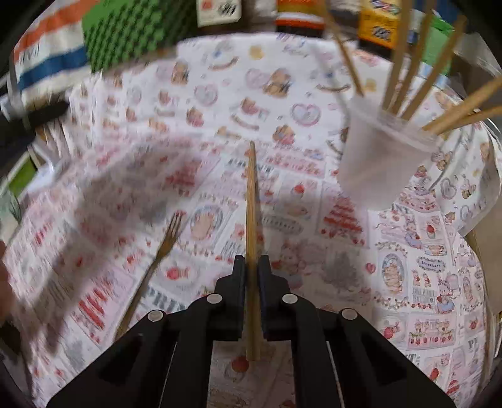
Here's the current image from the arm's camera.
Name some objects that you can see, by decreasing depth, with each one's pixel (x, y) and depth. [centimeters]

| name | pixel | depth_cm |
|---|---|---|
| brown fork | [170, 237] | 15.6 |
| white plastic cup | [382, 151] | 12.6 |

